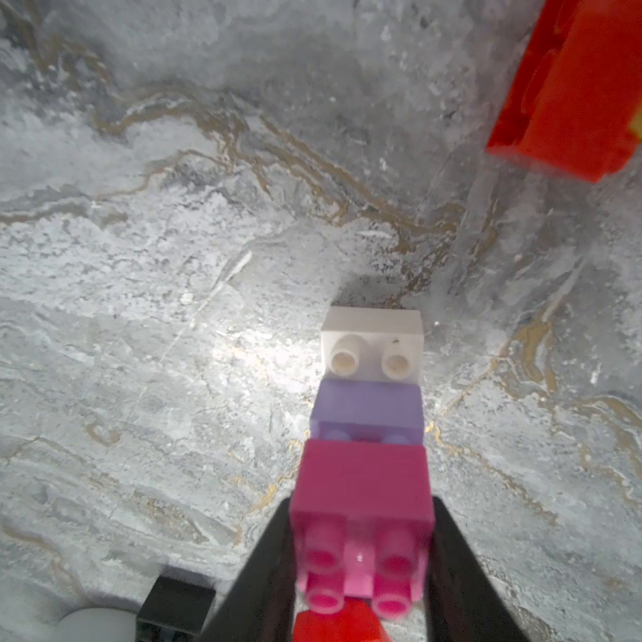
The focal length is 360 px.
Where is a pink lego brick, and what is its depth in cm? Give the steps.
Pixel: (360, 500)
Endpoints: (291, 524), (431, 533)
Size in the image = √((431 − 291)² + (533 − 524)²) = 140 px
True size ≈ 3.1 cm
Depth = focal length × true size / size in the image = 360 × 3.1 / 140 = 8.0 cm
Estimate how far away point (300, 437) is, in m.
0.149
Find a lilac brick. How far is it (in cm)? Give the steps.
Pixel: (360, 411)
Endpoints: (313, 408), (422, 414)
Size in the image = √((422 − 313)² + (414 − 408)²) = 109 px
True size ≈ 3.1 cm
Depth = focal length × true size / size in the image = 360 × 3.1 / 109 = 10.2 cm
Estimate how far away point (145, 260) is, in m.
0.126
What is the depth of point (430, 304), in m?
0.124
